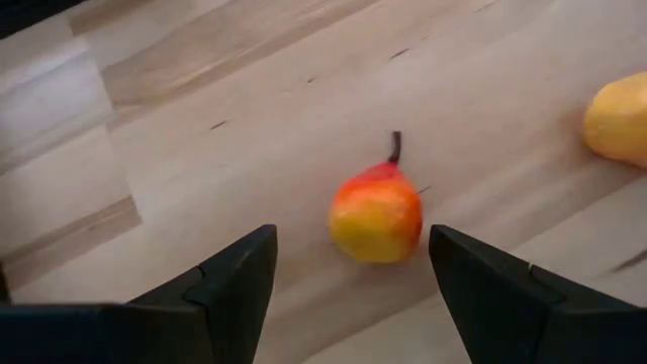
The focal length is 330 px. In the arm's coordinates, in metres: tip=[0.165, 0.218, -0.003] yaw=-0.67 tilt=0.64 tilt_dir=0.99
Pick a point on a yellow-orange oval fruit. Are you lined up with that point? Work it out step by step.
Yellow-orange oval fruit: pixel (617, 112)
Spot straight below the gripper: (356, 242)
Error right in the image ≈ 0.084 m
Error up in the image ≈ 0.039 m
Image right, in the arm's axes = (cos(yaw), sin(yaw)) = (cos(-0.67), sin(-0.67)) = (0.784, -0.621)
Image up, in the arm's axes = (-sin(yaw), cos(yaw)) = (0.621, 0.784)
Move = error right × image right + error up × image up = 0.084 × (0.784, -0.621) + 0.039 × (0.621, 0.784) = (0.090, -0.022) m
Goal = tip + move = (0.165, 0.218) + (0.090, -0.022) = (0.255, 0.196) m
Distance to move = √(0.090² + (-0.022)²) = 0.093 m
Lined up (within 0.02 m)? 0.093 ≥ 0.02, so no
